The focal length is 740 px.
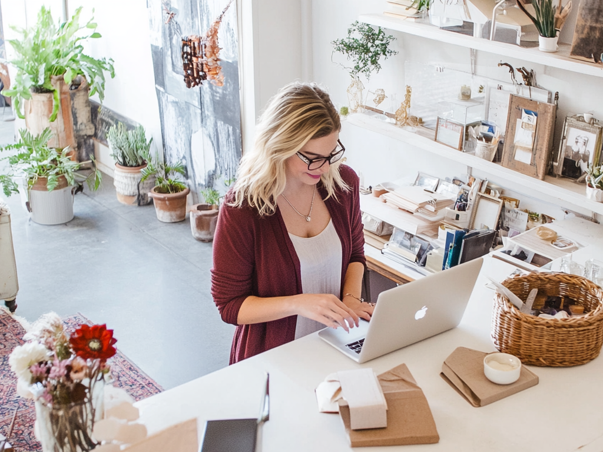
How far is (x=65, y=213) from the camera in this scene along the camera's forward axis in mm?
5472

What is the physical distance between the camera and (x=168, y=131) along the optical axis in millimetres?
5548

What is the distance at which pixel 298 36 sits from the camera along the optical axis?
4.32 metres

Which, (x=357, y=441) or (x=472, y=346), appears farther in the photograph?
(x=472, y=346)

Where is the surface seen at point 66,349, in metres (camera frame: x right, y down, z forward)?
(-0.43, 0.23, 1.38)

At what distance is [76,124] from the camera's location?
6.28 metres

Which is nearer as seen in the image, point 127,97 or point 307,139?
point 307,139

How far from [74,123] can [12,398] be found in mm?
3295

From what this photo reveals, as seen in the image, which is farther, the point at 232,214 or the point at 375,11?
the point at 375,11

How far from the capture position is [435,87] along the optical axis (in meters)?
3.43

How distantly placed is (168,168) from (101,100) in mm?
959

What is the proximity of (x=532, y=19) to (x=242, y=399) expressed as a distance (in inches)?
71.1

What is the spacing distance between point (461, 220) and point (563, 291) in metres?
1.18

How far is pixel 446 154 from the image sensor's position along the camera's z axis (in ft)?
10.6

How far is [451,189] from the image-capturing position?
344 cm

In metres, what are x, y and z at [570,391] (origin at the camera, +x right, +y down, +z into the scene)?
(0.69, 0.43, 1.87)

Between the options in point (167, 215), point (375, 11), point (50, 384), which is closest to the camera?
point (50, 384)

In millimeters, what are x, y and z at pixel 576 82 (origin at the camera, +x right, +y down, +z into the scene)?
(1104, -578, 2913)

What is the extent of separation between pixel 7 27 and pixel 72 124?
4.56ft

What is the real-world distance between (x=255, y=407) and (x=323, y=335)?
383 mm

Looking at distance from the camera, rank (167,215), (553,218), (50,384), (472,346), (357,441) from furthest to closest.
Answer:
(167,215) → (553,218) → (472,346) → (357,441) → (50,384)

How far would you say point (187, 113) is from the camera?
5208mm

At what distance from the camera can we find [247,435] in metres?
1.68
